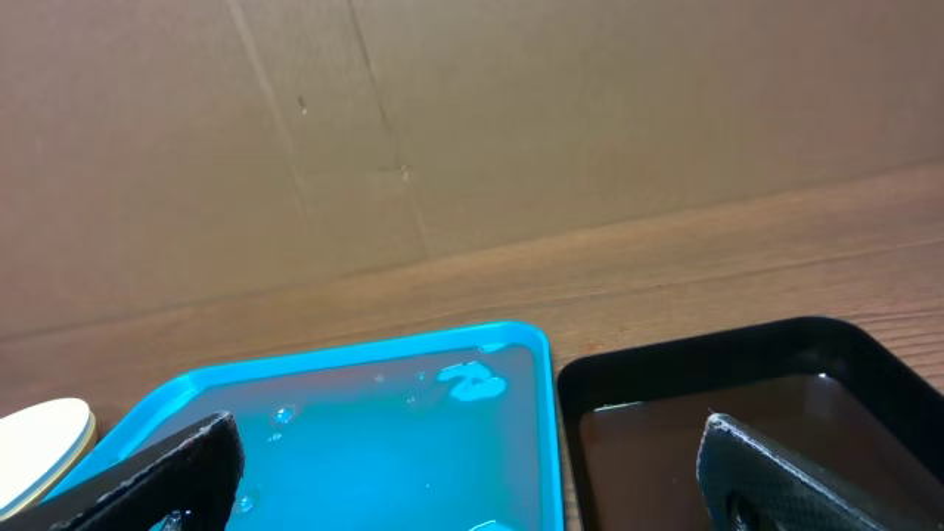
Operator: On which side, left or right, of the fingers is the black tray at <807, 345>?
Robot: Right
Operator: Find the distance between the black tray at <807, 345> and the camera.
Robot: 31.2 cm
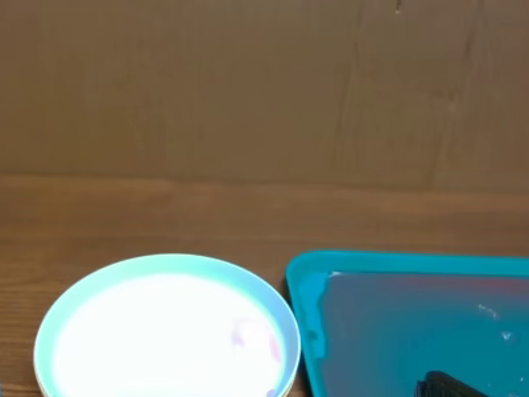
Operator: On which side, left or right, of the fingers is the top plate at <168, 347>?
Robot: Left
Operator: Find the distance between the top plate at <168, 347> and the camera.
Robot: 32.7 cm
